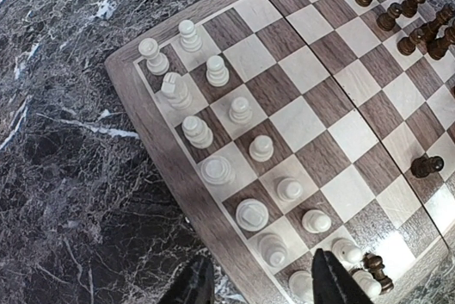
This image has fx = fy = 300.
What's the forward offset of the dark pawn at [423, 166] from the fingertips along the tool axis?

About 0.091 metres.

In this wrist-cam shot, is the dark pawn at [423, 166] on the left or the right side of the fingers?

Right for the dark pawn at [423, 166].

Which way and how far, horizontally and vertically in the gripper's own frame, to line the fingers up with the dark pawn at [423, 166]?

Shift 0.116 metres right and 0.025 metres down.

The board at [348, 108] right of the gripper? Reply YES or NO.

YES

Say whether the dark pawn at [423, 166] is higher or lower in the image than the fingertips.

The dark pawn at [423, 166] is higher in the image.

